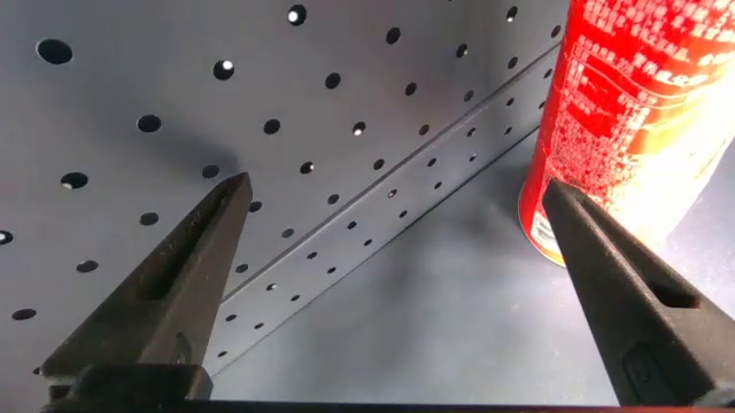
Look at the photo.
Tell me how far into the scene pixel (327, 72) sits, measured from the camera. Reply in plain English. The photo places pixel (327, 72) at a depth of 12.2cm.
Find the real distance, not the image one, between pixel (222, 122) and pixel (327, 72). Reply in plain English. The distance from pixel (222, 122) to pixel (327, 72) is 3.7cm.
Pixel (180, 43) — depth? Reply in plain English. The z-distance from the camera to pixel (180, 43) is 9.3cm.
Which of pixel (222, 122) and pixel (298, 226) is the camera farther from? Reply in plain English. Of pixel (222, 122) and pixel (298, 226), the one with the larger depth is pixel (298, 226).
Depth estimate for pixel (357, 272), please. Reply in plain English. Pixel (357, 272) appears at a camera distance of 20.9cm.
